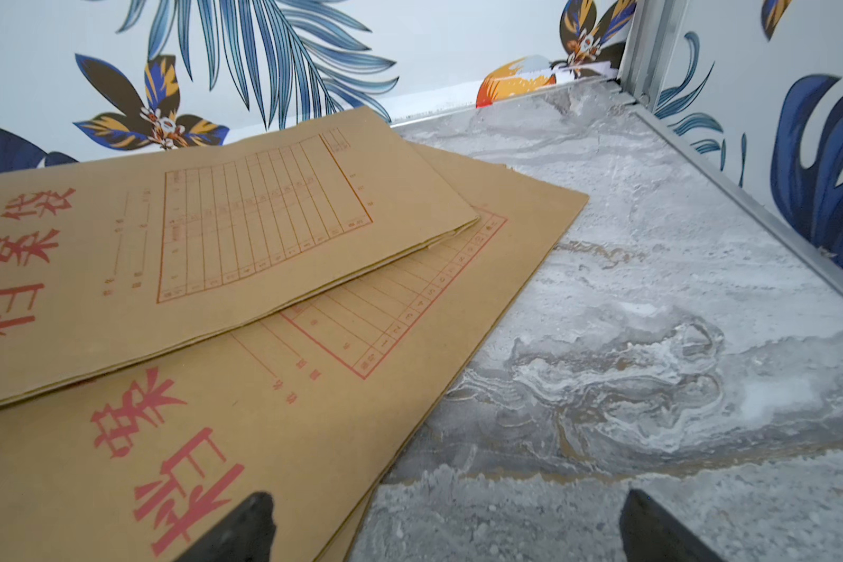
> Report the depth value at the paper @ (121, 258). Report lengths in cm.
25
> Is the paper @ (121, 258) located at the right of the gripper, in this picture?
nope
